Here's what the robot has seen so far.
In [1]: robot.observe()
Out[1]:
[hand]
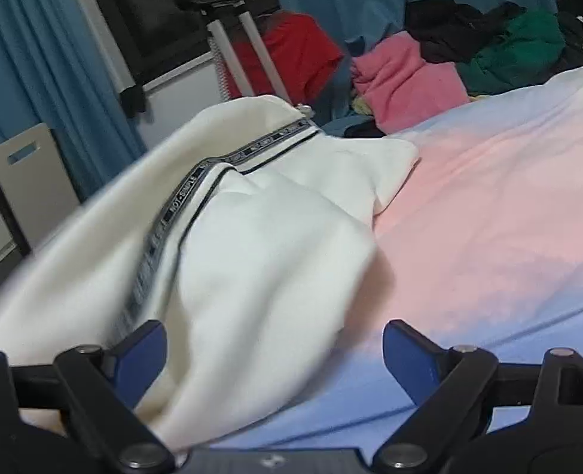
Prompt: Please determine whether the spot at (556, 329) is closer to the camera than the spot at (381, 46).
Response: Yes.

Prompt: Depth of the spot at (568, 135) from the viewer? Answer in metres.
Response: 0.45

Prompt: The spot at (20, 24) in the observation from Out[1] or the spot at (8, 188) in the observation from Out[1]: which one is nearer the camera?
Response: spot at (8, 188) in the observation from Out[1]

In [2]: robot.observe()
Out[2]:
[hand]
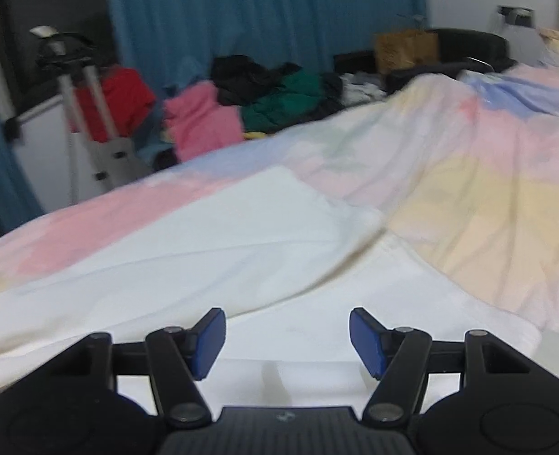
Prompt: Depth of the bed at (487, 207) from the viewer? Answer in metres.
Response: 0.40

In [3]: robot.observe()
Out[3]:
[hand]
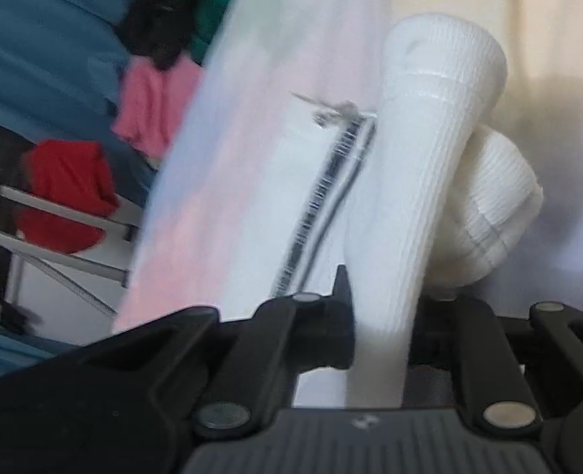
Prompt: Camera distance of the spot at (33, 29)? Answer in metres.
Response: 1.38

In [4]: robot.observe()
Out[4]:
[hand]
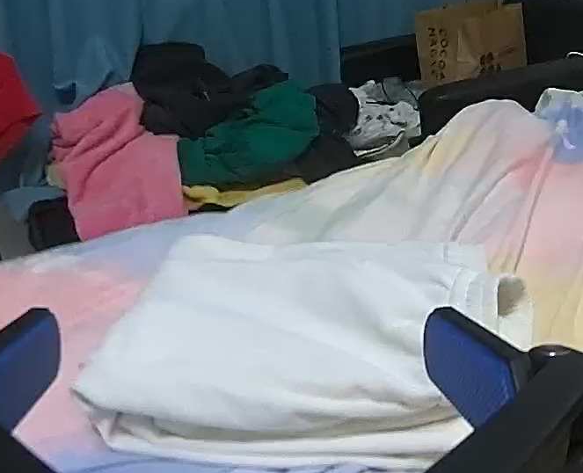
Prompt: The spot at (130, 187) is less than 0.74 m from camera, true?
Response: No.

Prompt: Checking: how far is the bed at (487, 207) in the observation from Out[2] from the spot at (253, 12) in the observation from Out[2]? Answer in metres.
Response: 1.59

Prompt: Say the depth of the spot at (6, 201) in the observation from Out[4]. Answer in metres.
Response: 1.67

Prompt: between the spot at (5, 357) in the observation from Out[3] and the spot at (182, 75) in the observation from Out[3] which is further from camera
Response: spot at (5, 357) in the observation from Out[3]

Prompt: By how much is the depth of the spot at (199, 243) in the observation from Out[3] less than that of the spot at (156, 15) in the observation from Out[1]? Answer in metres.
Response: 1.32

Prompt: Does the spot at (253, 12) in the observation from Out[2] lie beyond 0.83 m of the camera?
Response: Yes.

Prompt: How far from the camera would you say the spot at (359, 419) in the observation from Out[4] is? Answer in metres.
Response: 0.44

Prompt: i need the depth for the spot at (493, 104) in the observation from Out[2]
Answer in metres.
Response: 0.62

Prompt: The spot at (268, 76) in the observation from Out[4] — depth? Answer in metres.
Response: 1.67

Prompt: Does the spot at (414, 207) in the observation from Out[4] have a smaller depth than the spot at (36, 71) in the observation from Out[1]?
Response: Yes.

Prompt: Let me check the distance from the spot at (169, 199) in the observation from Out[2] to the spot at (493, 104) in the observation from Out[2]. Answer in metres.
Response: 0.72

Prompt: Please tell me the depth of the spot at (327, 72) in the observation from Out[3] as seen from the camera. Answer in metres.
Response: 0.35

